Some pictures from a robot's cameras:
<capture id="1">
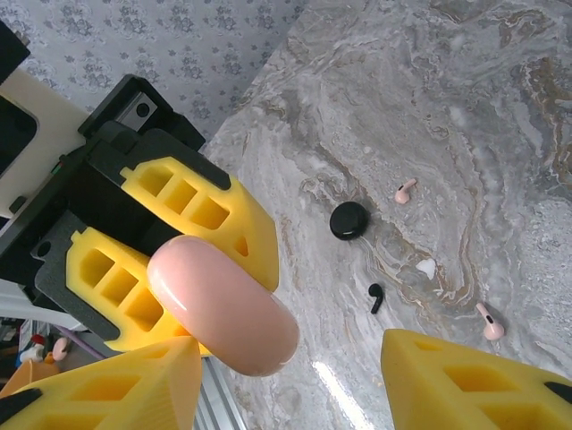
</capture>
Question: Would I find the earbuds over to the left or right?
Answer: right

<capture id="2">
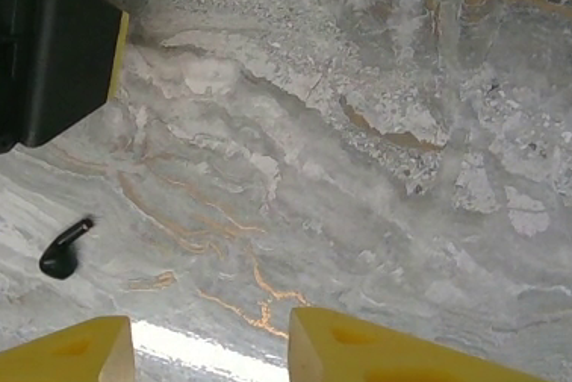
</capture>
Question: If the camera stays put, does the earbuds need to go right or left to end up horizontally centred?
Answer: right

